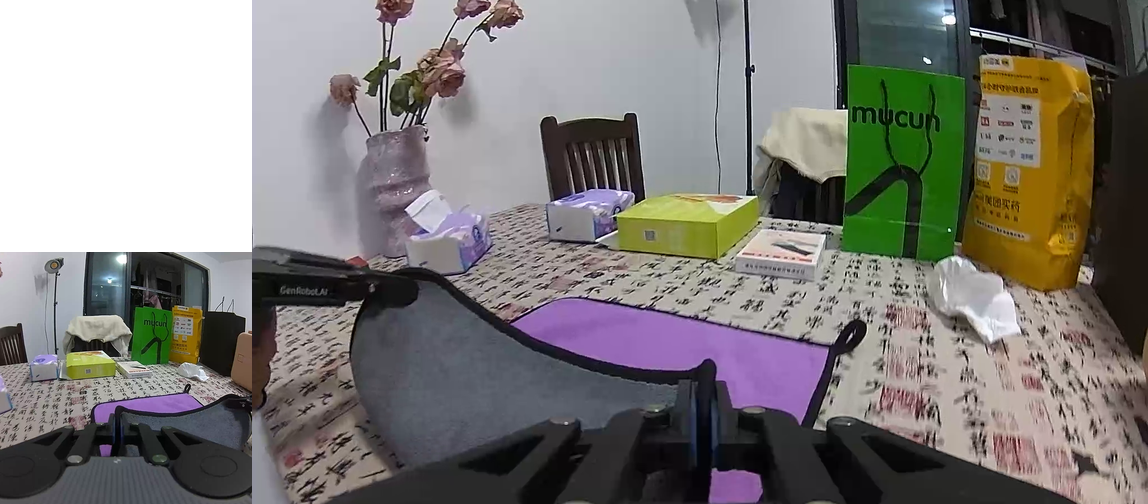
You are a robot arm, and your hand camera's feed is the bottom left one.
How far is it from the towel at [149, 403] over to the lime box at [90, 366], in centimeters? Leave out the unit. 24.4
How far is it from pixel [93, 407] over to the green bag at [150, 337], in centimeters? Leave out the unit. 45.8
How far is it from pixel [151, 443] over to pixel [82, 321], in centimeters? Leave out the unit. 145.0
How far is it from pixel [230, 302] over to pixel [90, 294], in centimeters? Leave out the unit. 307.9
How far is it from pixel [74, 302] over to pixel [199, 297], in centimeters? Leave out the unit. 236.9
Which one is closer up, the lime box at [90, 366] or the green bag at [150, 337]? lime box
